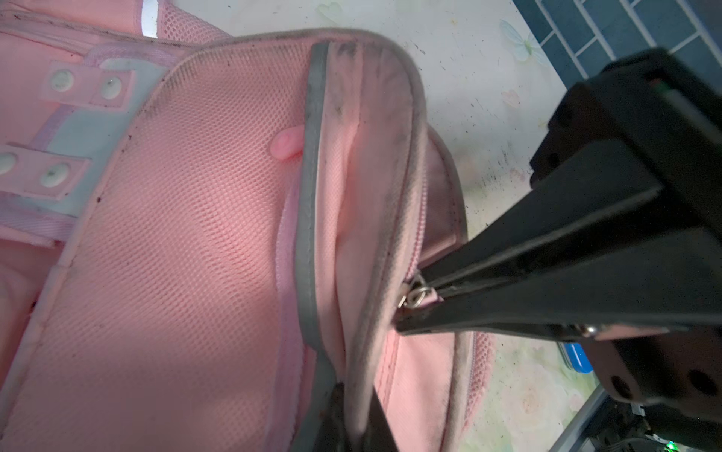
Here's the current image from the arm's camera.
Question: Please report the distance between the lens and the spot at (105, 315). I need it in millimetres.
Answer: Approximately 93 millimetres.

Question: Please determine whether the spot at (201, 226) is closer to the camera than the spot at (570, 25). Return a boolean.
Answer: True

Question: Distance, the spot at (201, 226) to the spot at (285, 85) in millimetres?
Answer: 73 millimetres or so.

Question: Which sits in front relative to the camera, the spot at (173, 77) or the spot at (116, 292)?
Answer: I'd say the spot at (116, 292).

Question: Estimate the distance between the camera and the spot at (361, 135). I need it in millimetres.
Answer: Approximately 94 millimetres.

